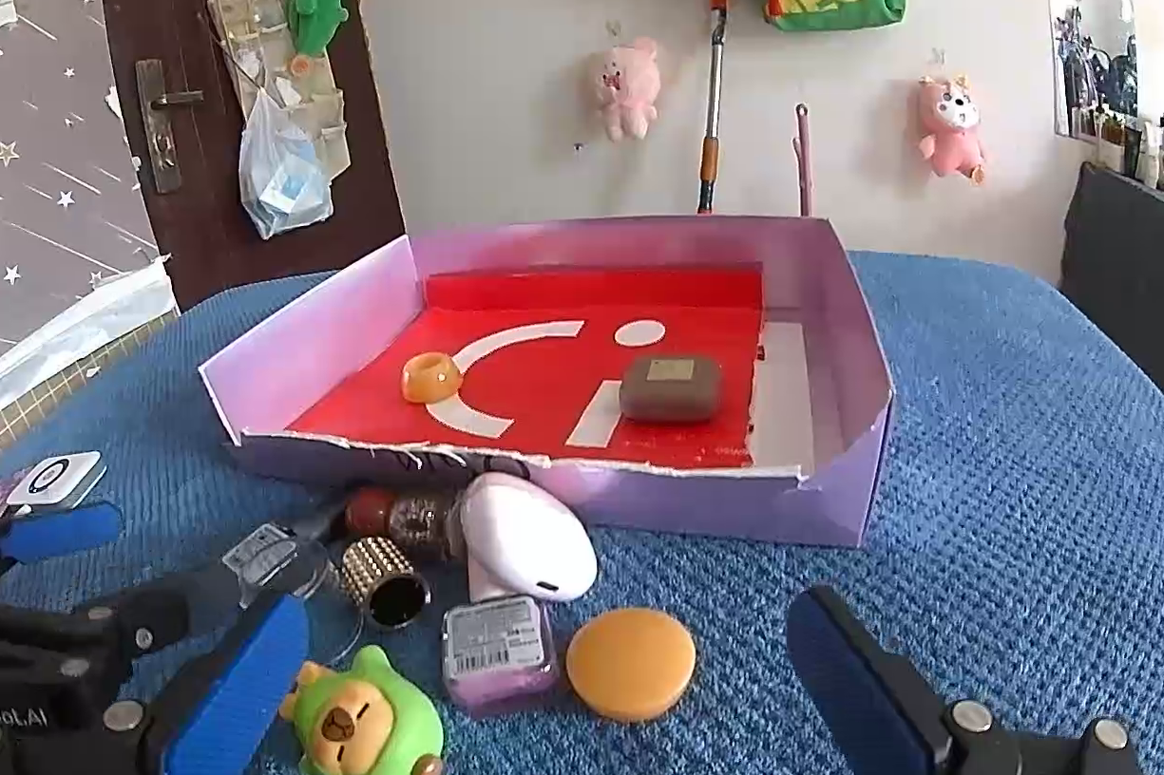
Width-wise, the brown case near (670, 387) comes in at 5 cm.
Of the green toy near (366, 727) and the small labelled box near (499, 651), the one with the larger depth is the small labelled box.
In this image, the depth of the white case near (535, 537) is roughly 19 cm.
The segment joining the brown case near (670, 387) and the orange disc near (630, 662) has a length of 15 cm.
